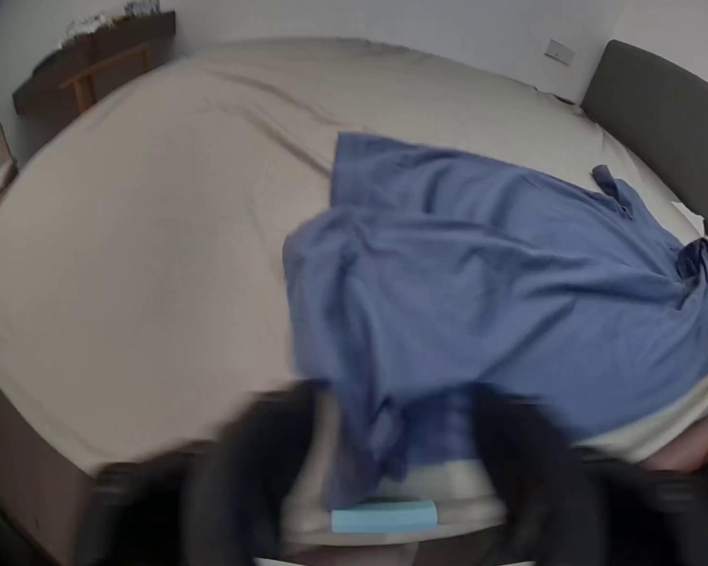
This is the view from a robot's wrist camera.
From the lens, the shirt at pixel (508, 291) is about 7.3in away.
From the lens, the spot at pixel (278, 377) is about 6.1in away.
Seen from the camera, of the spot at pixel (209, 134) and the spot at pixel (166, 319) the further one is the spot at pixel (209, 134).
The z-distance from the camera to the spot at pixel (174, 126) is 13.0in.
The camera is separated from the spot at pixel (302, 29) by 35.4in.
